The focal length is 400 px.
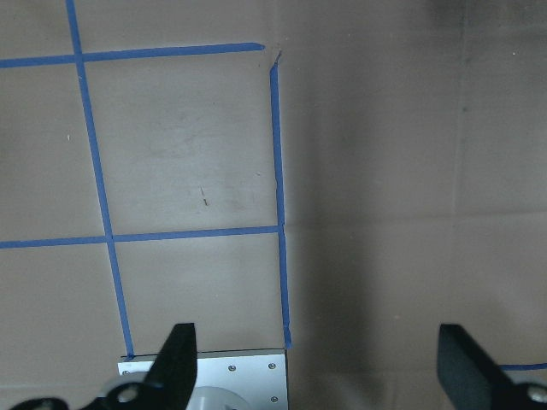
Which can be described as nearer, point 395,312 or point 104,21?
point 104,21

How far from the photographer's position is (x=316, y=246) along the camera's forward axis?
562mm

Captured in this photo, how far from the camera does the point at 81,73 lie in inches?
19.47

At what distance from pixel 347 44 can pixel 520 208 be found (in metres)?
0.329

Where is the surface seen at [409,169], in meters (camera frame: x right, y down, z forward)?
(0.173, -0.047, 0.535)

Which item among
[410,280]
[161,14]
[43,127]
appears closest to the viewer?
[161,14]

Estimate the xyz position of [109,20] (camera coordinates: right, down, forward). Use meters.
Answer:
(-0.206, -0.221, 0.479)

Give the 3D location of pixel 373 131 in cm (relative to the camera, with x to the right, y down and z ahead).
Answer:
(12.0, -9.5, 52.1)

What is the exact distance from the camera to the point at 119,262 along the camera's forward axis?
0.564m

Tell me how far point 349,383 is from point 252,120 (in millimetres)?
429

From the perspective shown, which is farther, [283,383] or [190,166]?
[283,383]

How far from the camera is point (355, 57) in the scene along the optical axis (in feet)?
1.630

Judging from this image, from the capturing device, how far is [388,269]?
0.573 m

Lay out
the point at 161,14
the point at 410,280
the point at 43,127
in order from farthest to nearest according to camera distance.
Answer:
the point at 410,280
the point at 43,127
the point at 161,14

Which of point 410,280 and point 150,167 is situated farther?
point 410,280

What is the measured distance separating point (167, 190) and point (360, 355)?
1.240 ft

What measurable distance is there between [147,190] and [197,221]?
0.079m

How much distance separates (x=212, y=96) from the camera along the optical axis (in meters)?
0.506

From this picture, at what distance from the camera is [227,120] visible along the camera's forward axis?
51.4 cm

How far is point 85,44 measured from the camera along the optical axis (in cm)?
48.6

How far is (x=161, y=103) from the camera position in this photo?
0.507 m

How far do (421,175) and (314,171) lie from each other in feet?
0.474

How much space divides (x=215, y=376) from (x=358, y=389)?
0.732 ft
